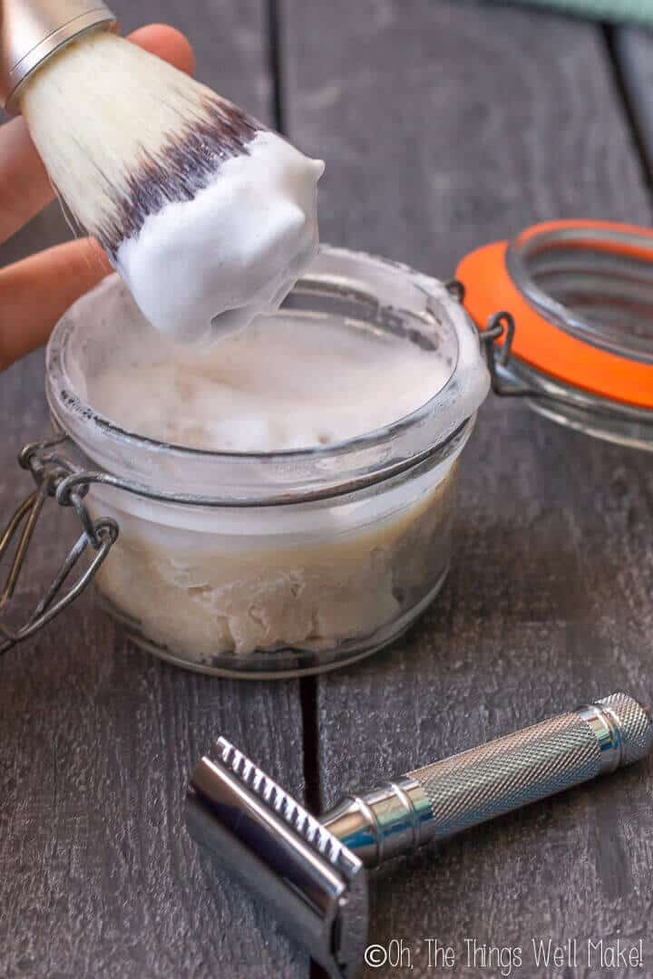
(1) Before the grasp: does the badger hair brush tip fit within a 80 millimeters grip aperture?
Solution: Yep.
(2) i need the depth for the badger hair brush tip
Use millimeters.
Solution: Roughly 334 millimeters.
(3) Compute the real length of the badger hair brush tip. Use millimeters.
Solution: Roughly 63 millimeters.
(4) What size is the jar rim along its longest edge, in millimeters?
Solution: Roughly 83 millimeters.
